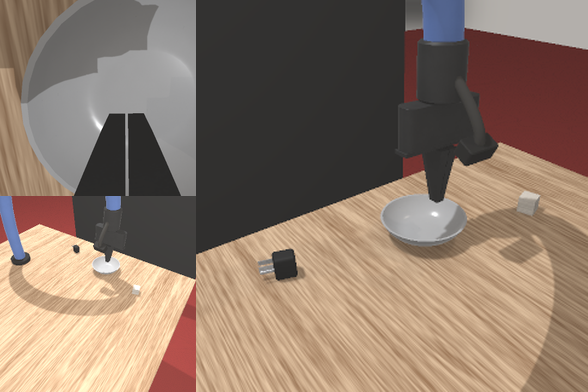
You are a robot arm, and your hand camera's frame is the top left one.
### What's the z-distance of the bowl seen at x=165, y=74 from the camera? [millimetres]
Approx. 149 millimetres.

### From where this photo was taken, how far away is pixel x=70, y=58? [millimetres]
Approx. 139 millimetres.

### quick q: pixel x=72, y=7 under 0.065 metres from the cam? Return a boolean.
False

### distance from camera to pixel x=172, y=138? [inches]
Approx. 6.5 inches.

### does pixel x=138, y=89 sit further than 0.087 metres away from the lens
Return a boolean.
True

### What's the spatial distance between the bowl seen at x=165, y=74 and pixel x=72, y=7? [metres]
Approx. 0.065 metres.

